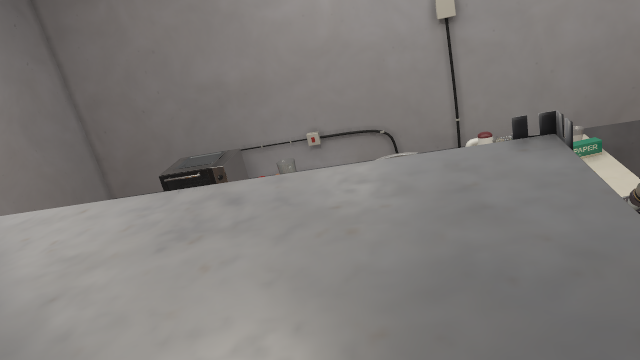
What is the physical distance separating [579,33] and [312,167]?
68.23 inches

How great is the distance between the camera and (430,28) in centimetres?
265.3

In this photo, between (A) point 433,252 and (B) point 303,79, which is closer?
(A) point 433,252

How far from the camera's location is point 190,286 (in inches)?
11.96

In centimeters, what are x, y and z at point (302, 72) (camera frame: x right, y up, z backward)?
(-10.8, 66.4, -286.4)

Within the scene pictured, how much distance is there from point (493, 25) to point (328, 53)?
37.29 inches

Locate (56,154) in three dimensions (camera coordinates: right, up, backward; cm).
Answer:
(-169.6, 16.4, -298.5)

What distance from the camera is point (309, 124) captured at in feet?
9.80

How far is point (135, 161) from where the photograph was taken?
3292mm

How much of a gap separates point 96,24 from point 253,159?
51.34 inches

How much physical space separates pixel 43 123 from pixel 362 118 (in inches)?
79.02

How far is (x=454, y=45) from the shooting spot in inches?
105.05

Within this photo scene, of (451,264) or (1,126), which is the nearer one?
(451,264)

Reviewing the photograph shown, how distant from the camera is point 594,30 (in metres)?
2.53

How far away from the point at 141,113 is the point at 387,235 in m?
3.13

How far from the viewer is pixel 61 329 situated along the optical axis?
289 mm

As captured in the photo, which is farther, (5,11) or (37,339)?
(5,11)

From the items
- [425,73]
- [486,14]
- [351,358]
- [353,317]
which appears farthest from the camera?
[425,73]

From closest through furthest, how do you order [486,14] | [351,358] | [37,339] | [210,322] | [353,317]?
[351,358] < [353,317] < [210,322] < [37,339] < [486,14]

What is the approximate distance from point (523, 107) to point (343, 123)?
1.08 metres

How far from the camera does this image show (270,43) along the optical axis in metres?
2.83

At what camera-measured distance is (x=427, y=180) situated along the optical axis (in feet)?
1.25

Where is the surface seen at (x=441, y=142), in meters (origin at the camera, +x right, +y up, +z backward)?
(0.760, 0.235, -2.900)
